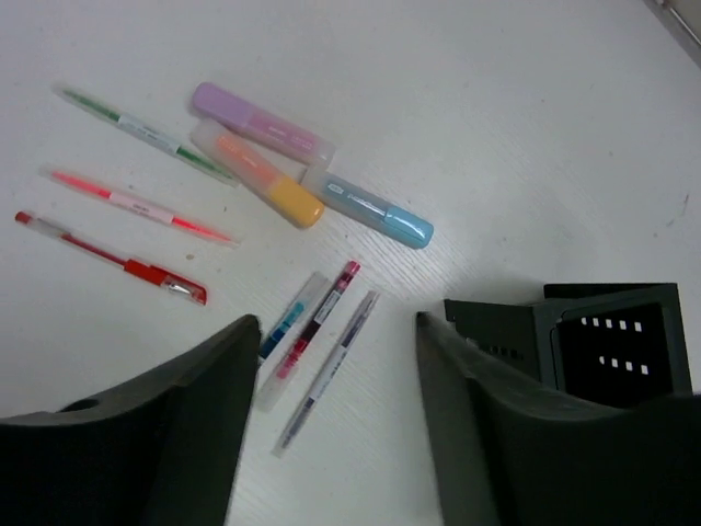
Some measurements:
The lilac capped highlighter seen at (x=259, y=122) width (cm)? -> Somewhere near 2.6cm.
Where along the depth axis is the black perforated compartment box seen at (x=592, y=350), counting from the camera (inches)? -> The black perforated compartment box seen at (x=592, y=350) sits about 13.2in away.
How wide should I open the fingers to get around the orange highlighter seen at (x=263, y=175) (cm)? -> roughly 2.7cm
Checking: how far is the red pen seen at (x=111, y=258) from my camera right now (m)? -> The red pen seen at (x=111, y=258) sits about 0.321m away.
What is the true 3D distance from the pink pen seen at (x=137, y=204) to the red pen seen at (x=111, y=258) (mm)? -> About 45mm.
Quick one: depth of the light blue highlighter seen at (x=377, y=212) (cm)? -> It's roughly 35.4cm from the lens.
